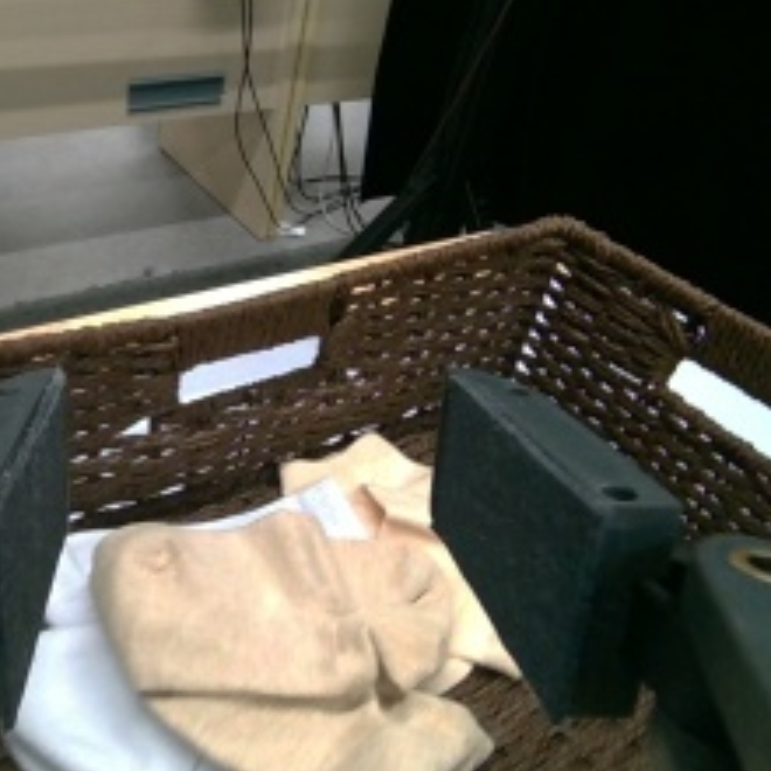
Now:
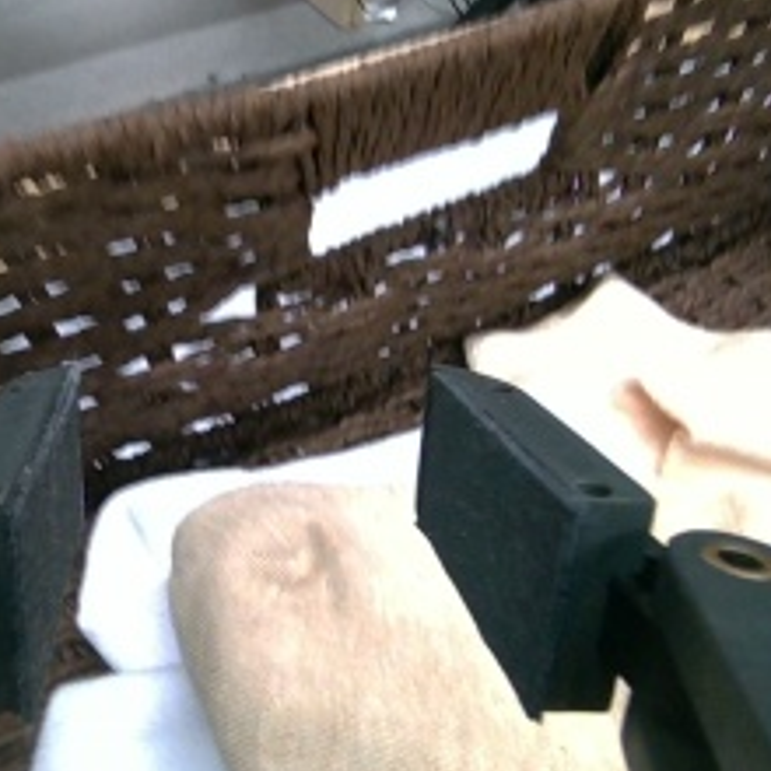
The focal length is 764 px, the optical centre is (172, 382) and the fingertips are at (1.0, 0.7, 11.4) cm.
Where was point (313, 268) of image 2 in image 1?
[181, 410]
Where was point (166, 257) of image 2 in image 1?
[100, 398]
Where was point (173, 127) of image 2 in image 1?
[108, 334]
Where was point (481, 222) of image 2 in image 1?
[279, 392]
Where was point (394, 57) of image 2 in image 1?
[219, 306]
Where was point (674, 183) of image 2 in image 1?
[397, 378]
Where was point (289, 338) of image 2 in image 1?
[167, 450]
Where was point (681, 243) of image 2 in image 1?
[421, 415]
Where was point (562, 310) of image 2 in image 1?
[340, 449]
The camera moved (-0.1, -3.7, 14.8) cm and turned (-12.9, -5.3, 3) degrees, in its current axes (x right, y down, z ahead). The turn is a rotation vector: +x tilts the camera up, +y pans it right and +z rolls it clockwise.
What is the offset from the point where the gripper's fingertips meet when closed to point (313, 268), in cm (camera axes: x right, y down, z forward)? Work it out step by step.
Match in image 1: (181, 410)
Lens distortion: small
With the camera's turn undone = (181, 410) rotated by (12.9, 5.3, -3) degrees = (250, 233)
Shift in x = 250 - 313 = -63 px
Pixels from centre = 250 - 172 = 78 px
Depth = (focal length * move right - pixels from centre * move ahead) / shift = (764 * (-0.1) - 78 * 14.8) / (-63) = (-76.4 - 1154.4) / (-63) = -1230.8 / (-63) = 19.5 cm
Right of the camera = (x - centre x) * depth / focal length = (313 - 172) * 19.5 / 764 = 3.6 cm
Down from the camera = (y - centre y) * depth / focal length = (268 - 382) * 19.5 / 764 = -2.9 cm
Offset = (right, down, depth) - fingertips = (3.6, -2.9, 19.5) - (1.0, 0.7, 11.4) = (2.6, -3.6, 8.1) cm
Between the fingers? no
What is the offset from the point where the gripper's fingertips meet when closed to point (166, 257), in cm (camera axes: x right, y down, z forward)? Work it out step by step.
Match in image 1: (100, 398)
Lens distortion: small
With the camera's turn undone = (100, 398) rotated by (12.9, 5.3, -3) degrees = (167, 226)
Shift in y = 226 - 257 = -31 px
Pixels from centre = 226 - 382 = -156 px
Depth = (focal length * move down - pixels from centre * move ahead) / shift = (764 * (-3.7) - (-156) * 14.8) / (-31) = (-2826.8 - (-2308.8)) / (-31) = -518 / (-31) = 16.7 cm
Right of the camera = (x - centre x) * depth / focal length = (166 - 172) * 16.7 / 764 = -0.1 cm
Down from the camera = (y - centre y) * depth / focal length = (257 - 382) * 16.7 / 764 = -2.7 cm
Offset = (right, down, depth) - fingertips = (-0.1, -2.7, 16.7) - (1.0, 0.7, 11.4) = (-1.1, -3.4, 5.3) cm
Between the fingers? no
